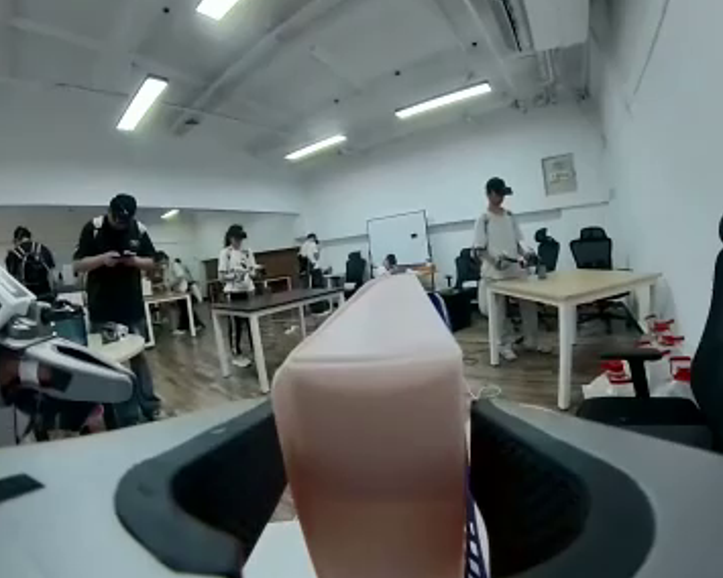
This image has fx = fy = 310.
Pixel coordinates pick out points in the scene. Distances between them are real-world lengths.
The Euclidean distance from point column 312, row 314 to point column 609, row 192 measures 18.5 feet.
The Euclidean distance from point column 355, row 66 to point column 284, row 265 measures 16.1 feet.
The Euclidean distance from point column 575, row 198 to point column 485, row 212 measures 7.2 feet.
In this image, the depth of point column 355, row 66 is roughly 10.7 feet.
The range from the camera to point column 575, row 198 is 12.1 feet.
